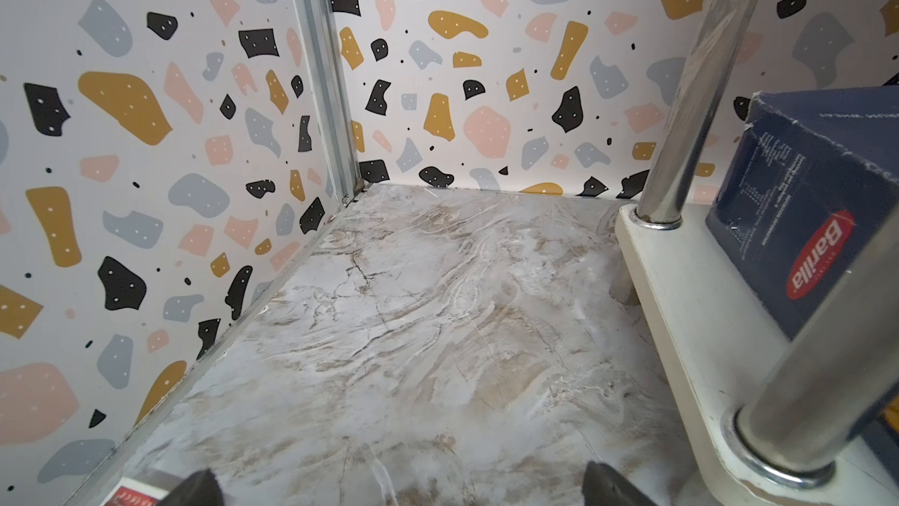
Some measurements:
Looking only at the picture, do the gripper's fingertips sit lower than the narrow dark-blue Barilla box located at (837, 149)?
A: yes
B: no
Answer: A
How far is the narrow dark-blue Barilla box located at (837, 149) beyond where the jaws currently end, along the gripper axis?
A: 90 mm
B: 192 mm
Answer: A
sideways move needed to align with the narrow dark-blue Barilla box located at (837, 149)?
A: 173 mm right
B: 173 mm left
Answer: A
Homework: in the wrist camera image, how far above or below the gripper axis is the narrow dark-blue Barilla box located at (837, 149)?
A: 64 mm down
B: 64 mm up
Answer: B
